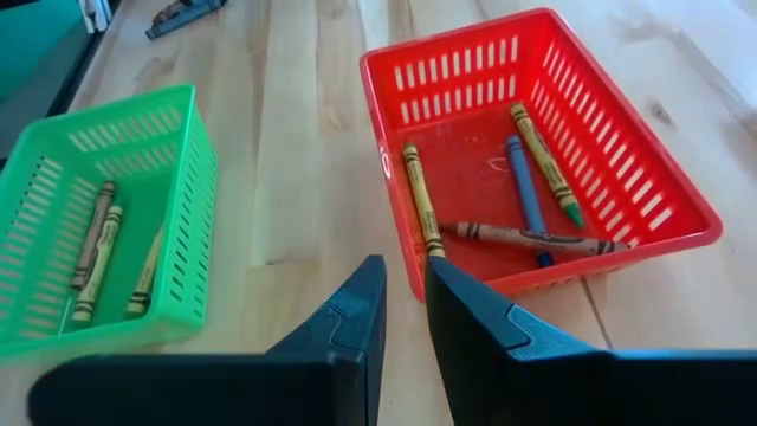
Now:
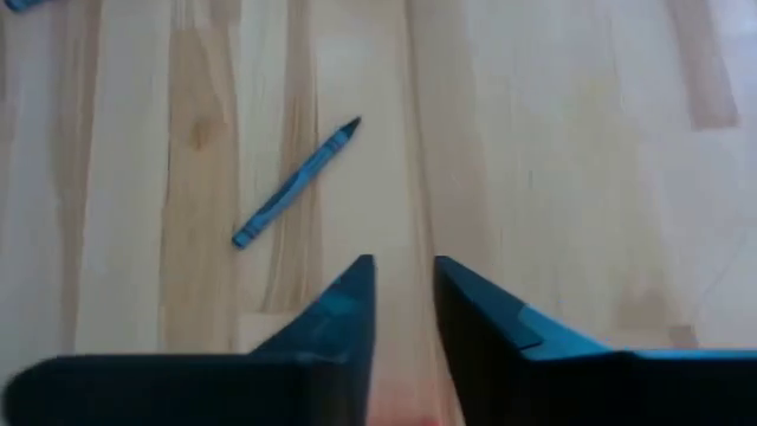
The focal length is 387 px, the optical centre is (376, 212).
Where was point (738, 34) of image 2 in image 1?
out of view
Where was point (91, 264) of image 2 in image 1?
[283, 73]
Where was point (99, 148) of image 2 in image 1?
[286, 31]
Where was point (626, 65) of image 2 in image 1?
out of view
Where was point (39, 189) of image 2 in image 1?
[251, 51]
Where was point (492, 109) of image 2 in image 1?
out of view
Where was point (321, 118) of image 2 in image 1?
out of view
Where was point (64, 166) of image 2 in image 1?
[266, 41]
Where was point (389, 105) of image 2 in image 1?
out of view
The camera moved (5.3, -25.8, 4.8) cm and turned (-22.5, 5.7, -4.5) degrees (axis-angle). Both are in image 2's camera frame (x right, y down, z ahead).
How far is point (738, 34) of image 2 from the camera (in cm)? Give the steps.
In image 1: out of view, so can't triangulate
Depth by eye: about 19.3 cm
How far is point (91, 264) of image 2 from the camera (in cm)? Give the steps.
In image 1: (283, 73)
Lens distortion: small
With the camera's turn undone = (283, 73) rotated by (22.5, -5.7, 4.5) degrees = (230, -161)
Disparity in y = -161 - 264 = -425 px
Pixels from centre = -161 - 212 = -373 px
Depth = (focal length * move down - pixels from centre * move ahead) / disparity = (387 * (-25.8) - (-373) * 4.8) / (-425) = (-9984.6 - (-1790.4)) / (-425) = -8194.2 / (-425) = 19.3 cm
